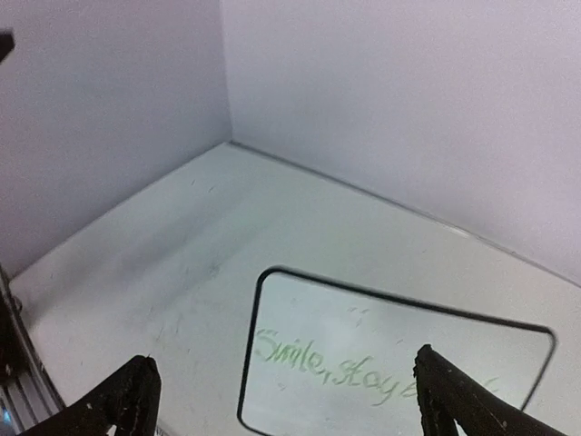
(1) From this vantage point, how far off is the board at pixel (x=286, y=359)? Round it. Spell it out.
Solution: twenty-eight centimetres
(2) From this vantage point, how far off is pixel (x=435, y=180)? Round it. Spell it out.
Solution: sixty-two centimetres
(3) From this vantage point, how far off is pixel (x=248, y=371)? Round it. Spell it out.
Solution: thirty centimetres
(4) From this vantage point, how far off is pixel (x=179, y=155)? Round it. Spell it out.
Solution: eighty-five centimetres
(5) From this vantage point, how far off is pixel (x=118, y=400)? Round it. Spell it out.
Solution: seven centimetres
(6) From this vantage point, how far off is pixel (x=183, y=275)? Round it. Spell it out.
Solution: fifty-two centimetres
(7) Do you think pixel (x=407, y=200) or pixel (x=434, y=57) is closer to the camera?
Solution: pixel (x=434, y=57)
